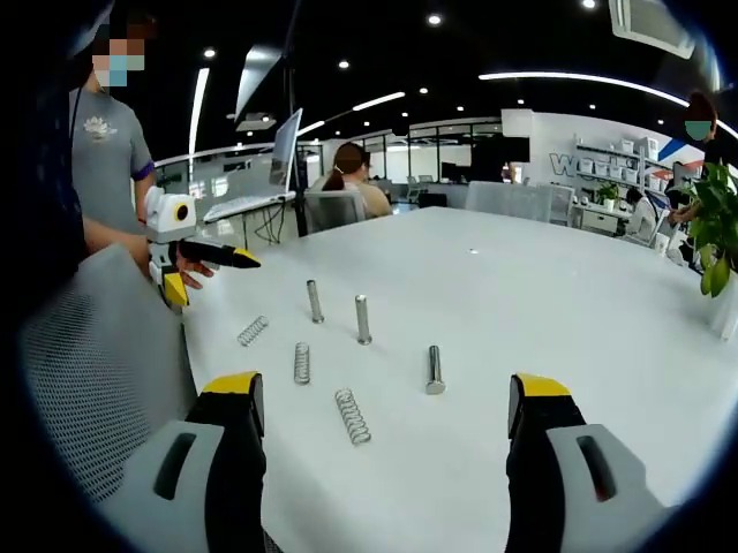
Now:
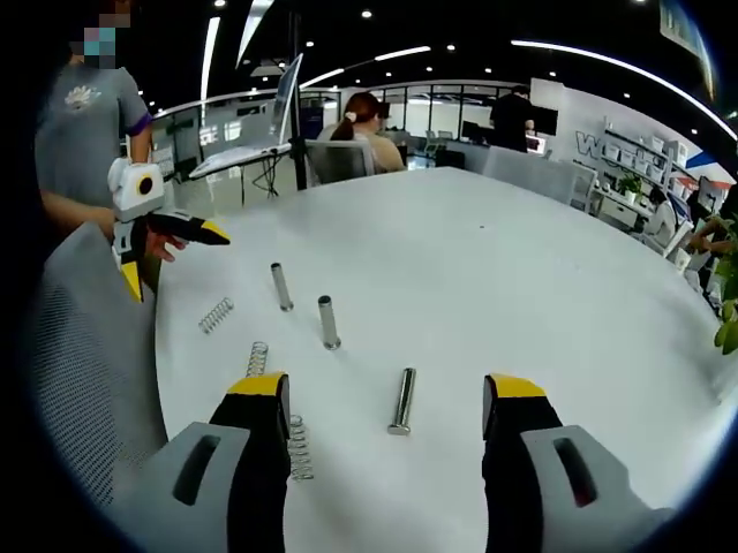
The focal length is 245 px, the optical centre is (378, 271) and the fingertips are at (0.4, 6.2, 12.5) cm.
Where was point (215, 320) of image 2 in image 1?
[251, 336]
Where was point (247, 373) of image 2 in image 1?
[295, 370]
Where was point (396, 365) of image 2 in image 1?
[422, 347]
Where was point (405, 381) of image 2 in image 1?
[432, 354]
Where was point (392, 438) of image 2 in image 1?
[429, 397]
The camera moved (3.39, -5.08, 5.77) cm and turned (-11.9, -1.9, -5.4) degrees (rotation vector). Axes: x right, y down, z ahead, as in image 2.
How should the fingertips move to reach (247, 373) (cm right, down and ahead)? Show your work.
Match in image 1: (295, 370)
Lens distortion: too large to triangulate
Depth ~ 19.0 cm
Right of the camera ~ -12.2 cm
Down from the camera ~ 9.5 cm
From the fingertips = (right, down, depth) - fingertips = (-12.2, 9.5, 19.0) - (0.4, 6.2, 12.5) = (-12.6, 3.3, 6.5) cm
Is that point where the fingertips would close? no
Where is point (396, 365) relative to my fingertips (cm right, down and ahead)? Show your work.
Match in image 1: (422, 347)
Lens distortion: small
With the camera's turn undone = (422, 347) rotated by (11.9, 1.9, 5.4) degrees = (424, 298)
Shift in y = 298 - 365 = -67 px
Pixels from centre = 298 - 271 = 27 px
Depth = (focal length * move down - pixels from centre * move ahead) / shift = (245 * (-5.08) - 27 * 5.77) / (-67) = (-1244.6 - 155.79) / (-67) = -1400.39 / (-67) = 20.9 cm
Right of the camera ~ 1.6 cm
Down from the camera ~ 8.5 cm
From the fingertips = (right, down, depth) - fingertips = (1.6, 8.5, 20.9) - (0.4, 6.2, 12.5) = (1.2, 2.3, 8.4) cm
Is that point where the fingertips would close? no
